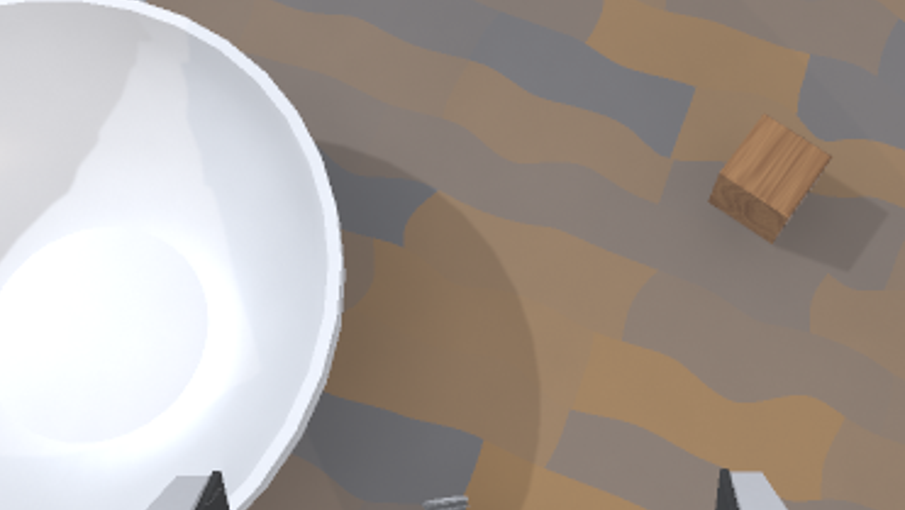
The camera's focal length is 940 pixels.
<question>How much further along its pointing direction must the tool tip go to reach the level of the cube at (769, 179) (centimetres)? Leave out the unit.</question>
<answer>12.9</answer>
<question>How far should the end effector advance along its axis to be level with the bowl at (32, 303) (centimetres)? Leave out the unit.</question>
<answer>12.4</answer>
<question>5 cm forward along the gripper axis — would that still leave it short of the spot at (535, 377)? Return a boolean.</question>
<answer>true</answer>
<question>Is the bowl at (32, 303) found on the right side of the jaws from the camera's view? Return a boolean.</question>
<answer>false</answer>
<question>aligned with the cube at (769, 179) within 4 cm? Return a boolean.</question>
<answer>false</answer>
